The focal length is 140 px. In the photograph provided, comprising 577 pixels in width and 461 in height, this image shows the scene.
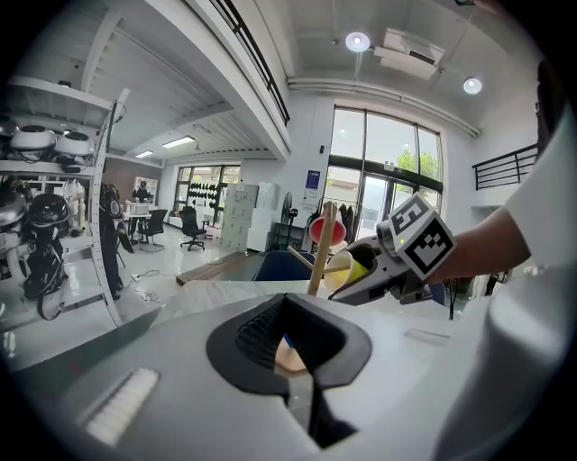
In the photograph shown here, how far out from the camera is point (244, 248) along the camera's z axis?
11.080 ft

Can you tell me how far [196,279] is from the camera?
1.800 meters

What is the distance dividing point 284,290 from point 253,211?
283.2cm

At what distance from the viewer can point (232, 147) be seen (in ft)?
11.190

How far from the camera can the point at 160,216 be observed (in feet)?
8.075

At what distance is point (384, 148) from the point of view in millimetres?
2929

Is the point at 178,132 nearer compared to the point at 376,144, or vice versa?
the point at 178,132

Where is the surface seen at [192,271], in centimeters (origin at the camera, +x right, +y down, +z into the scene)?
(-157.8, 77.8, 202.0)

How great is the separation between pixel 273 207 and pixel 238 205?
0.897 metres

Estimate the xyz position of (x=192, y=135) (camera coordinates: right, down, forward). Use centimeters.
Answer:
(-225.4, -225.3, 259.1)

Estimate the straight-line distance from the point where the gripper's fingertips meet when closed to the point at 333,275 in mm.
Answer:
167

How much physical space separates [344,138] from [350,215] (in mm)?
2221

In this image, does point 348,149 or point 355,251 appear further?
point 348,149

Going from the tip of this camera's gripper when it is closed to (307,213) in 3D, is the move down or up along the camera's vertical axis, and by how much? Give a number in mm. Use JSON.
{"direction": "up", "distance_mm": 377}

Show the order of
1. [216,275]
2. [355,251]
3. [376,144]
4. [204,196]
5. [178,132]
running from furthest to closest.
[204,196], [376,144], [178,132], [216,275], [355,251]

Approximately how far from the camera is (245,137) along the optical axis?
2815 millimetres

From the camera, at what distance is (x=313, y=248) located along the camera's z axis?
11.282 feet

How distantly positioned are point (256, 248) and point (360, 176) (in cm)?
327.3

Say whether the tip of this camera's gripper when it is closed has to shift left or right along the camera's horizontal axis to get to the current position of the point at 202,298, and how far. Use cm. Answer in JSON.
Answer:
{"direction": "left", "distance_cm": 27.6}

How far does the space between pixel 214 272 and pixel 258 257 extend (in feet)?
3.363

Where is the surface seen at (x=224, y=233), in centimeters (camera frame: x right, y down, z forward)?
(-159.4, 19.2, 348.8)

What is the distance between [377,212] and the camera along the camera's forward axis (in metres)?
3.158

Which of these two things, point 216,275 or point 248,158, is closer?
point 216,275

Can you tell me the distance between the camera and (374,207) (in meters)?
3.171

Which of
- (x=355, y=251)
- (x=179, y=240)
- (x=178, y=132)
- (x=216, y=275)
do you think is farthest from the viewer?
(x=179, y=240)

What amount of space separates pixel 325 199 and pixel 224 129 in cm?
294.6

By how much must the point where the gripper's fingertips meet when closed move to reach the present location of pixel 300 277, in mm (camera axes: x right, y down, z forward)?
(81, 222, 587)
